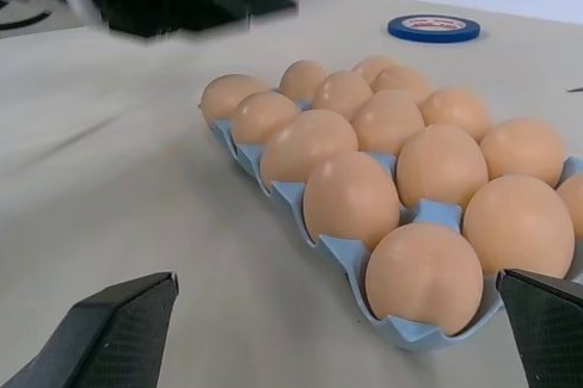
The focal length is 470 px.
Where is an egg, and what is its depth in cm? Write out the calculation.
Location: (424, 278)
Opposite edges: (368, 261), (483, 289)
Size in the image = √((483 − 368)² + (289 − 261)²) = 118 px
True size ≈ 4.0 cm
Distance from the camera = focal length × true size ÷ size in the image = 470 × 4.0 ÷ 118 = 15.9 cm
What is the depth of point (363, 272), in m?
0.17
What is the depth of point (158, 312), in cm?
9.2
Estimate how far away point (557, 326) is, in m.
0.08
